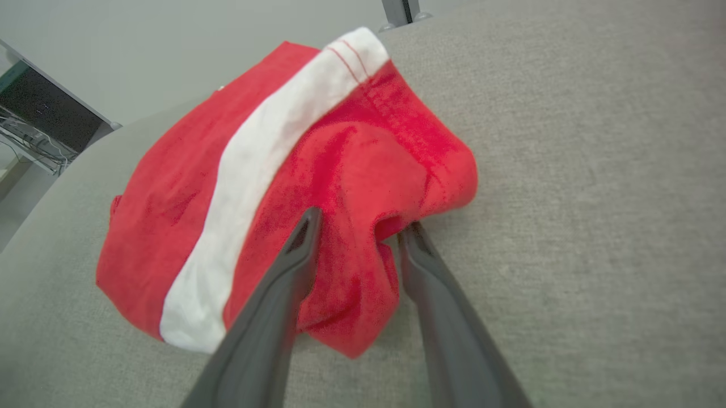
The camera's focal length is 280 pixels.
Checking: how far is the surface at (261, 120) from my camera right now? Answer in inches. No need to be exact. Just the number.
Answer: 5
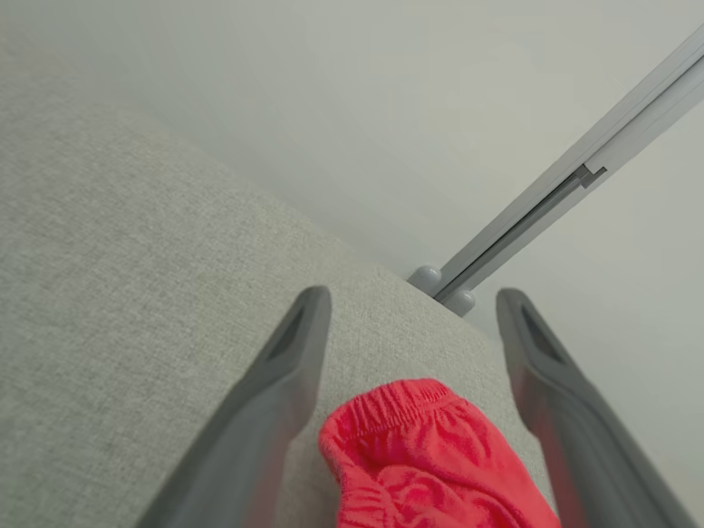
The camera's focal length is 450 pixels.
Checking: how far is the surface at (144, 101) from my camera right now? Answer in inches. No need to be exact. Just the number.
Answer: 23
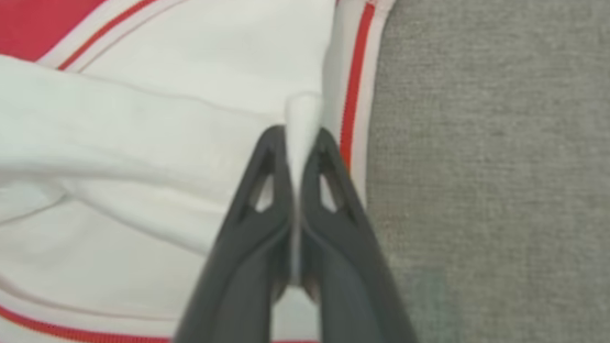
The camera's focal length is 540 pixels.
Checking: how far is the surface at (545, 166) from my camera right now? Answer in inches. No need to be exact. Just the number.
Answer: 6
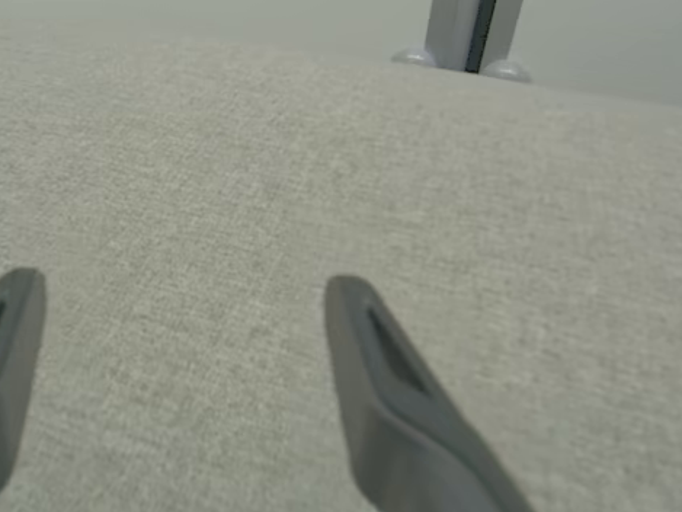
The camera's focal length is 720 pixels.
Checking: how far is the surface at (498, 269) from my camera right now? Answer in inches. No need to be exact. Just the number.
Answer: 8
